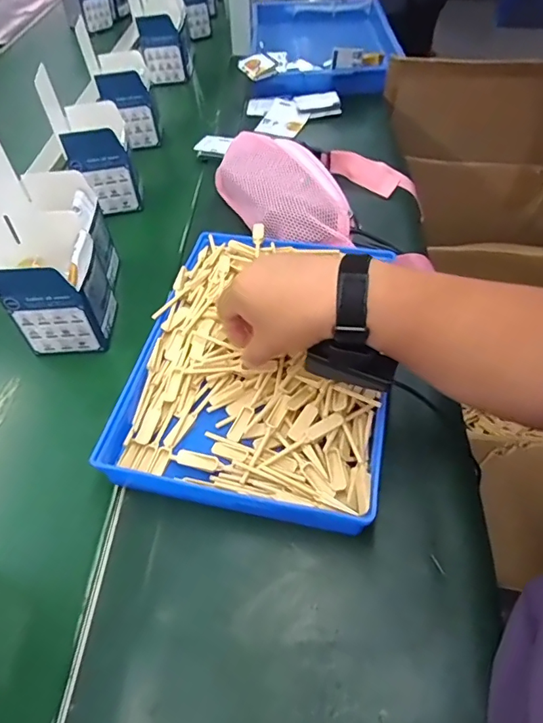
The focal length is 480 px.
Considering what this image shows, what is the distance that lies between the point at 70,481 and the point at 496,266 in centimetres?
78.5

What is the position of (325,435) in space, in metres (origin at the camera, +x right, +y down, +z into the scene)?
(0.047, 0.064, 0.419)

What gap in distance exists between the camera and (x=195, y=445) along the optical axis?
0.438m

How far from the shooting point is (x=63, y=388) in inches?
21.20

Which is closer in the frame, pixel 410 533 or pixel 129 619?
pixel 129 619

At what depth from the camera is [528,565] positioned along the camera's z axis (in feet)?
1.913

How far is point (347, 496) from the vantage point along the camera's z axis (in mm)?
394

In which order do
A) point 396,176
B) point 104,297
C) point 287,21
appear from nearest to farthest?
point 104,297 < point 396,176 < point 287,21

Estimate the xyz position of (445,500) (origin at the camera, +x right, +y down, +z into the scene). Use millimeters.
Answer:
(146, 117, 411)

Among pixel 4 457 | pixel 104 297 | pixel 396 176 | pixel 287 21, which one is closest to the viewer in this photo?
pixel 4 457

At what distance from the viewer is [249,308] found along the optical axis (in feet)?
1.272

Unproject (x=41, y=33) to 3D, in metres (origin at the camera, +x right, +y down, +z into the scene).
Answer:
(-0.546, -0.778, 1.129)

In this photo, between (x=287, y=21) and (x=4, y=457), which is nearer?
(x=4, y=457)

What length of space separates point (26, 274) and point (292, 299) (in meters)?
0.251

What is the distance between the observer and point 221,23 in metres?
1.194

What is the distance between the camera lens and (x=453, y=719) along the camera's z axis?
12.48 inches

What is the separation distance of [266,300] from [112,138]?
0.392 metres

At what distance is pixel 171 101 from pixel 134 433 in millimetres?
836

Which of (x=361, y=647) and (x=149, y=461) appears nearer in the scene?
(x=361, y=647)

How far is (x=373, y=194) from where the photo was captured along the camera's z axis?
2.258ft

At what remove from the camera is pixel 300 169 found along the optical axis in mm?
613

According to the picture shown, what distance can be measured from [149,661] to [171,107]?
39.75 inches

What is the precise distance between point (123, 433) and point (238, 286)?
0.172m
